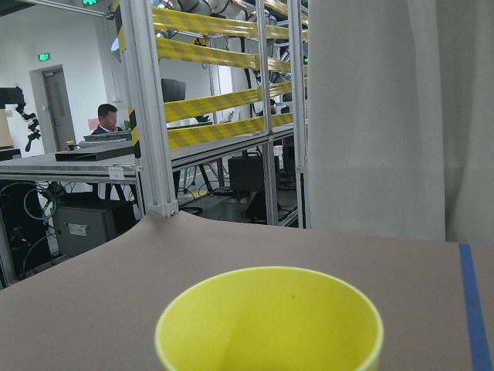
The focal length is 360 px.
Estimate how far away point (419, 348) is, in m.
0.244
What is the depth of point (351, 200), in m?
0.983
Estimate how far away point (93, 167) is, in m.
1.458
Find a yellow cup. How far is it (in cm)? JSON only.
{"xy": [259, 318], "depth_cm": 15.4}
